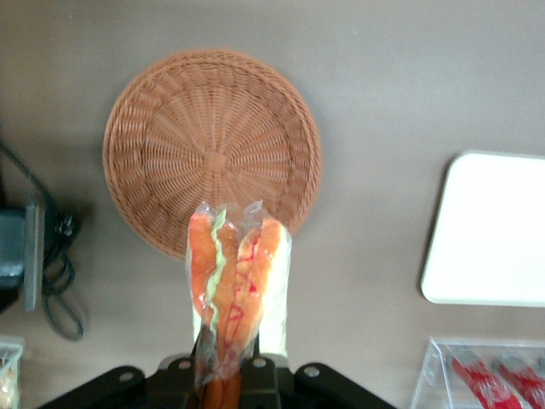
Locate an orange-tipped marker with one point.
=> The camera can't see the orange-tipped marker from here.
So how far is the point at [506, 118] from the sandwich located at [234, 285]? Answer in a sentence.
=> In the real scene, the point at [506, 118] and the sandwich located at [234, 285] are separated by 0.552 m, point to point.
